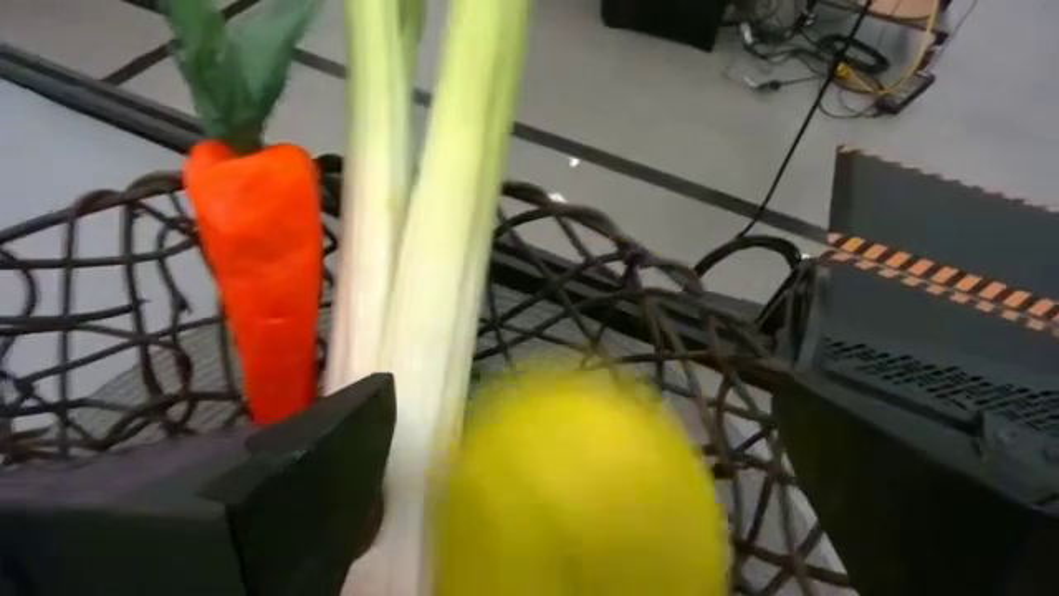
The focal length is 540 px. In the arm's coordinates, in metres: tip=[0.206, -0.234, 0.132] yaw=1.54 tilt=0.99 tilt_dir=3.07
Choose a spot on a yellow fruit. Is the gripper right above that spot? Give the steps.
Yellow fruit: pixel (579, 514)
Spot straight below the gripper: (560, 462)
Offset right in the image ≈ 0.004 m
Offset up in the image ≈ -0.013 m
Image right, in the arm's axes = (cos(yaw), sin(yaw)) = (cos(1.54), sin(1.54)) = (0.031, 1.000)
Image up, in the arm's axes = (-sin(yaw), cos(yaw)) = (-1.000, 0.031)
Move = offset right * image right + offset up * image up = 0.004 * (0.031, 1.000) + (-0.013) * (-1.000, 0.031) = (0.013, 0.004) m
Target = tip + move = (0.206, -0.234) + (0.013, 0.004) = (0.219, -0.230) m
Length of the move = sqrt(0.013^2 + 0.004^2) = 0.014 m
Lined up (within 0.02 m)? 0.014 < 0.02, so yes
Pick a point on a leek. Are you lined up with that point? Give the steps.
Leek: pixel (417, 245)
Spot straight below the gripper: (560, 462)
Offset right in the image ≈ -0.043 m
Offset up in the image ≈ 0.055 m
Image right, in the arm's axes = (cos(yaw), sin(yaw)) = (cos(1.54), sin(1.54)) = (0.031, 1.000)
Image up, in the arm's axes = (-sin(yaw), cos(yaw)) = (-1.000, 0.031)
Move = offset right * image right + offset up * image up = -0.043 * (0.031, 1.000) + 0.055 * (-1.000, 0.031) = (-0.056, -0.041) m
Target = tip + move = (0.206, -0.234) + (-0.056, -0.041) = (0.150, -0.275) m
Length of the move = sqrt((-0.056)^2 + (-0.041)^2) = 0.069 m
Lined up (within 0.02 m)? 0.069 >= 0.02, so no
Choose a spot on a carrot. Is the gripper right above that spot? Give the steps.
Carrot: pixel (252, 182)
Spot straight below the gripper: (560, 462)
Offset right in the image ≈ -0.090 m
Offset up in the image ≈ 0.067 m
Image right, in the arm's axes = (cos(yaw), sin(yaw)) = (cos(1.54), sin(1.54)) = (0.031, 1.000)
Image up, in the arm's axes = (-sin(yaw), cos(yaw)) = (-1.000, 0.031)
Move = offset right * image right + offset up * image up = -0.090 * (0.031, 1.000) + 0.067 * (-1.000, 0.031) = (-0.070, -0.088) m
Target = tip + move = (0.206, -0.234) + (-0.070, -0.088) = (0.136, -0.322) m
Length of the move = sqrt((-0.070)^2 + (-0.088)^2) = 0.112 m
Lined up (within 0.02 m)? 0.112 >= 0.02, so no
